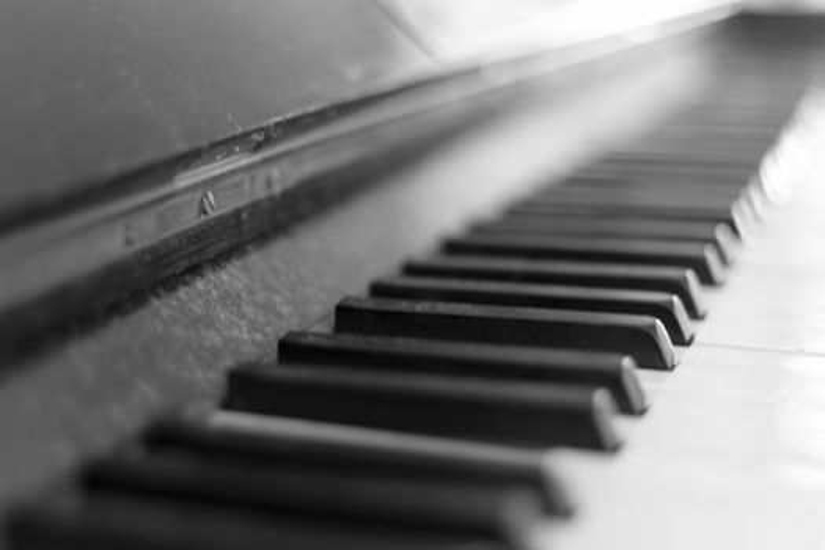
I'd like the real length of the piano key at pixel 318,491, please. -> Around 90 millimetres.
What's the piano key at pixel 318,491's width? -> Around 9 millimetres.
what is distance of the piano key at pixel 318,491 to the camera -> Around 381 millimetres.
